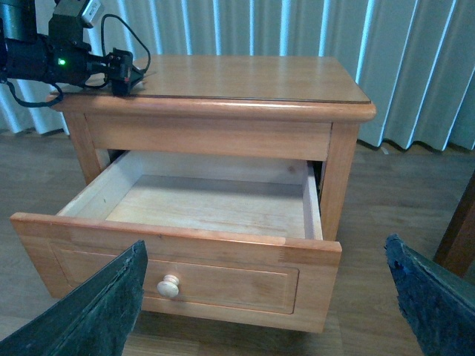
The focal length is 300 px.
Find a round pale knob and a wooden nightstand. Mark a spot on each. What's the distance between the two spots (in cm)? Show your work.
Round pale knob: at (167, 287), depth ≈ 32.8 cm
Wooden nightstand: at (225, 135), depth ≈ 43.8 cm
Difference across the image ≈ 19.6 cm
Depth difference = 43.8 - 32.8 = 11.0 cm
Total distance = √(difference across the image² + depth difference²) = √(19.6² + 11.0²) = 22.5 cm
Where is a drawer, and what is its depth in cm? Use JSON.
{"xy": [228, 225], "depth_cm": 48.4}
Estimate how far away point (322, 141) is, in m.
0.420
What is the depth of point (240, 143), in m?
0.441
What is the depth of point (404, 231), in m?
0.885
